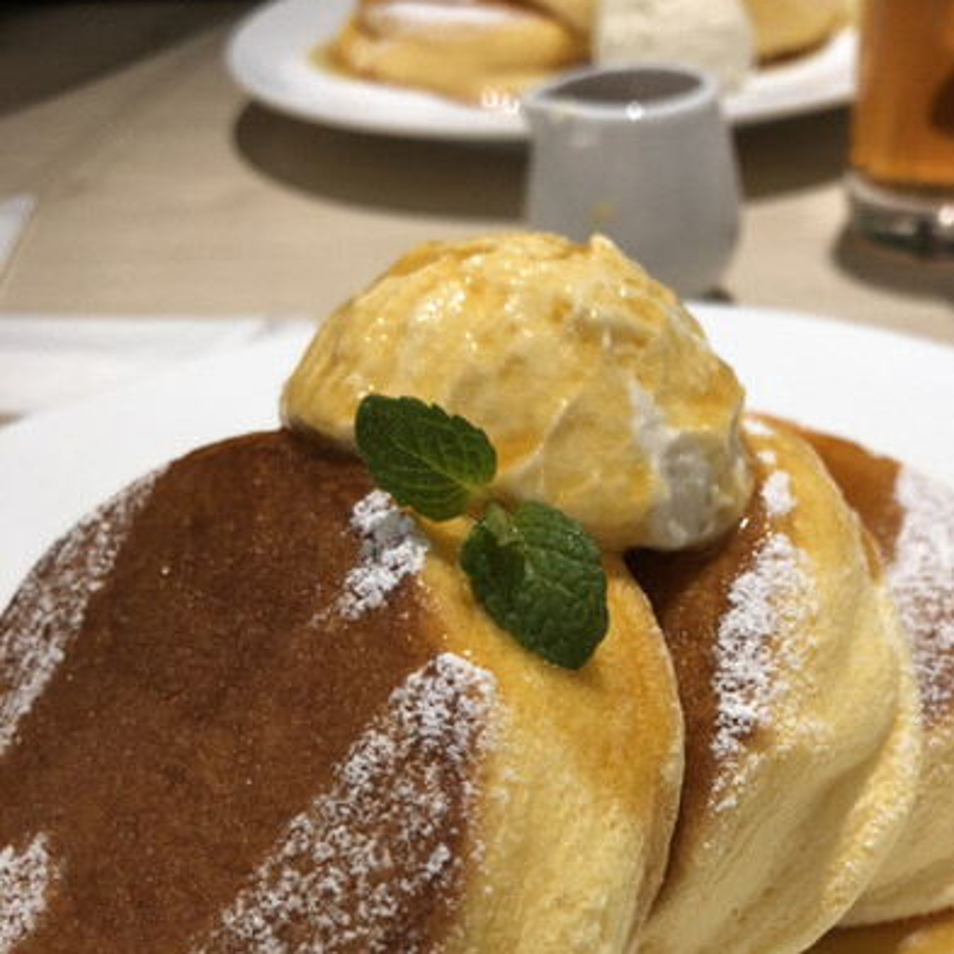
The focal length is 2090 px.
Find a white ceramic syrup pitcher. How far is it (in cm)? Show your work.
Location: (637, 168)
Edges: (544, 86), (731, 253)
Size in the image = √((731 − 544)² + (253 − 86)²) = 251 px
Actual size ≈ 5.8 cm
Depth = focal length × actual size / size in the image = 2090 × 5.8 / 251 = 48.3 cm
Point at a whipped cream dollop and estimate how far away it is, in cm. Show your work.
Location: (549, 379)
Edges: (345, 302), (748, 467)
Size in the image = √((748 − 345)² + (467 − 302)²) = 435 px
Actual size ≈ 6.3 cm
Depth = focal length × actual size / size in the image = 2090 × 6.3 / 435 = 30.3 cm
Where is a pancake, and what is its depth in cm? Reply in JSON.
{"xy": [775, 736], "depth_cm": 30.0}
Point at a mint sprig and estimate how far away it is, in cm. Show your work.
Location: (501, 540)
Edges: (370, 394), (598, 644)
Size in the image = √((598 − 370)² + (644 − 394)²) = 338 px
Actual size ≈ 4.7 cm
Depth = focal length × actual size / size in the image = 2090 × 4.7 / 338 = 29.1 cm
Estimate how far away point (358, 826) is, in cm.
27.8
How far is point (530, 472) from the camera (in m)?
0.300
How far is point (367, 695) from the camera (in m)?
0.285
